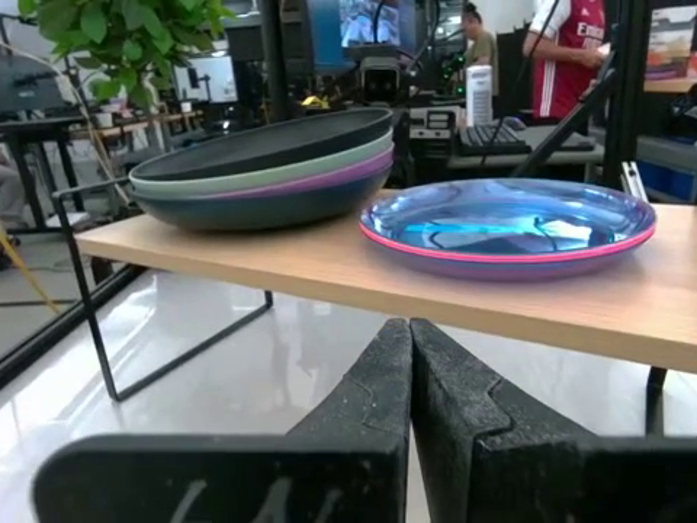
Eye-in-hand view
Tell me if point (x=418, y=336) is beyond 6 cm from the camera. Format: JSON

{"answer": true}

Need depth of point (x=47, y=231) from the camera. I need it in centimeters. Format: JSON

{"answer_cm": 388.2}

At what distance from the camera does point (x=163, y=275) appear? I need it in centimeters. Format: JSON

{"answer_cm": 69.2}

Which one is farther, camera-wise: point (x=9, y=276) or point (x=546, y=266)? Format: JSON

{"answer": "point (x=9, y=276)"}

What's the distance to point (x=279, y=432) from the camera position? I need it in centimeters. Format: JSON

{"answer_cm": 35.7}

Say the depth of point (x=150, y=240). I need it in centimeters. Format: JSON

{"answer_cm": 32.9}

